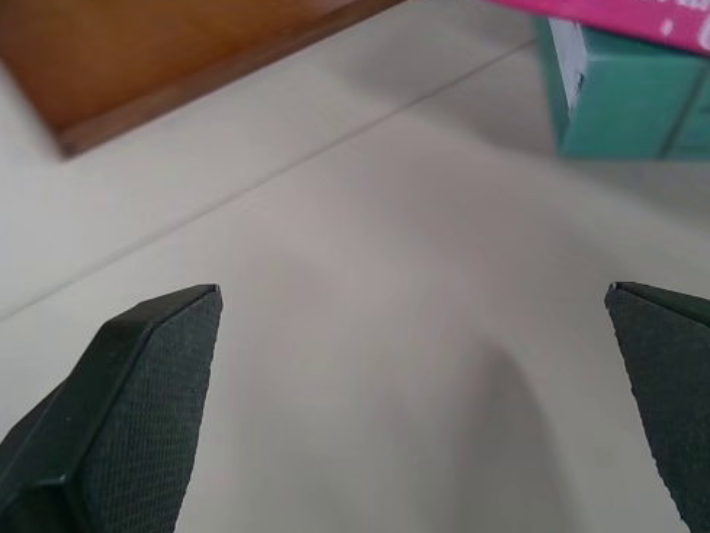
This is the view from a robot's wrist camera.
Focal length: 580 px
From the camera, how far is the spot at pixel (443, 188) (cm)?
Approximately 16.8 centimeters.
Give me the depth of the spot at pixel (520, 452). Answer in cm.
The spot at pixel (520, 452) sits about 11.8 centimeters away.
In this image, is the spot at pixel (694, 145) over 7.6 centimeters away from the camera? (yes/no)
yes
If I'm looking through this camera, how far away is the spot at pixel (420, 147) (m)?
Depth: 0.180 meters.
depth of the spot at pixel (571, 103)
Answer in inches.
Approximately 6.6 inches.
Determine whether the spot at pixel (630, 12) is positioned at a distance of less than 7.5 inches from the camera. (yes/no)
yes
